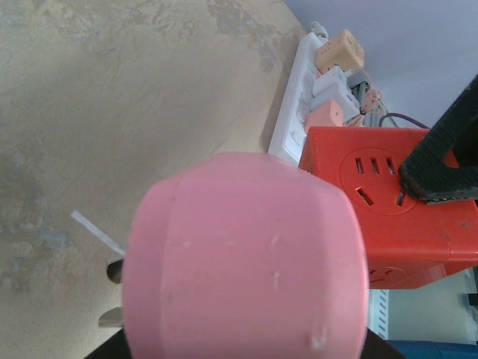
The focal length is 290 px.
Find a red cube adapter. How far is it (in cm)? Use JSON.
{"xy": [419, 243], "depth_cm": 9.8}
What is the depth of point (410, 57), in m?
0.64
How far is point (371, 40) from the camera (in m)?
0.63
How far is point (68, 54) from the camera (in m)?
0.24
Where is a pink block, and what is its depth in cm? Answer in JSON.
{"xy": [246, 263], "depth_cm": 5.5}
